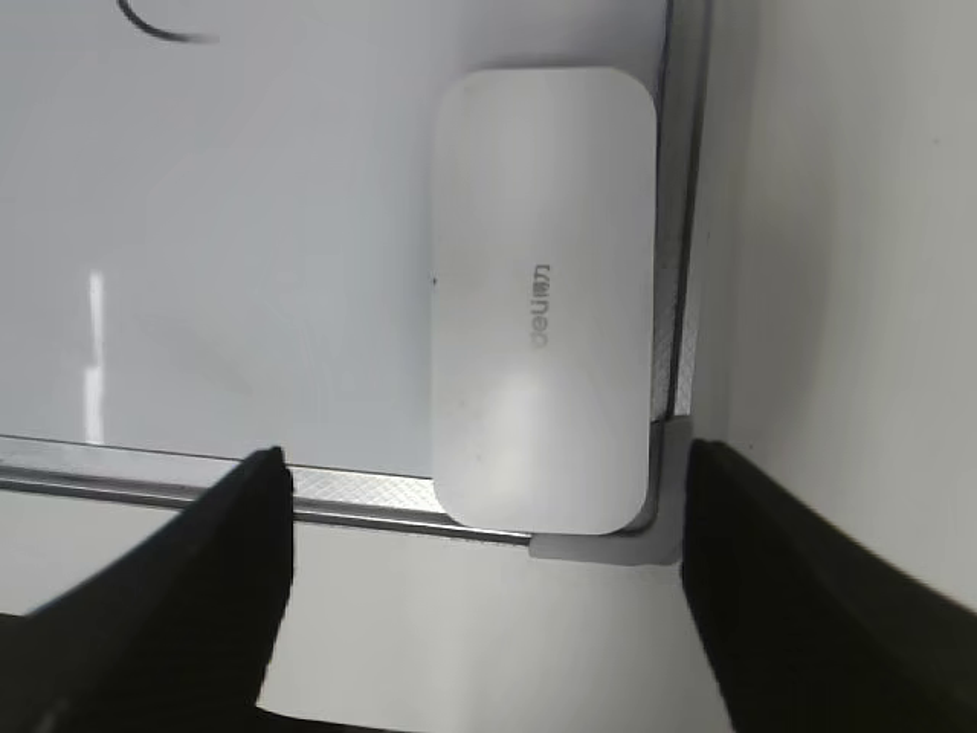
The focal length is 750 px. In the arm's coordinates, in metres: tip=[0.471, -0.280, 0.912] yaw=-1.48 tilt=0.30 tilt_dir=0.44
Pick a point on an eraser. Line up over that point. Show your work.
Eraser: pixel (535, 292)
Going straight down, the gripper lands at: (514, 372)
Gap right in the picture ≈ 0.006 m
Gap up in the picture ≈ 0.024 m
Picture right, in the arm's axes = (cos(yaw), sin(yaw)) = (cos(-1.48), sin(-1.48)) = (0.091, -0.996)
Picture up, in the arm's axes = (-sin(yaw), cos(yaw)) = (0.996, 0.091)
Move = gap right × picture right + gap up × picture up = 0.006 × (0.091, -0.996) + 0.024 × (0.996, 0.091) = (0.024, -0.004) m
Target = tip + move = (0.471, -0.280) + (0.024, -0.004) = (0.495, -0.284) m
Distance to move = √(0.024² + (-0.004)²) = 0.024 m
Lined up to begin with (within 0.02 m)? 0.024 ≥ 0.02, so no
